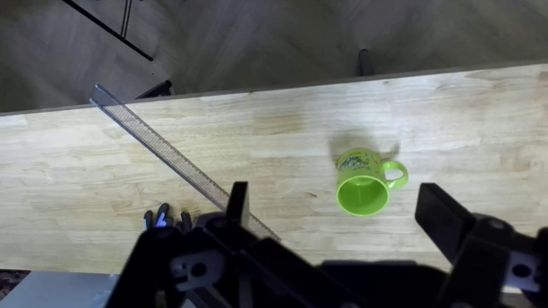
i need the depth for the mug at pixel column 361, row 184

Around 607 millimetres.

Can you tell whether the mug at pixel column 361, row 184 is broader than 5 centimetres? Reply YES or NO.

YES.

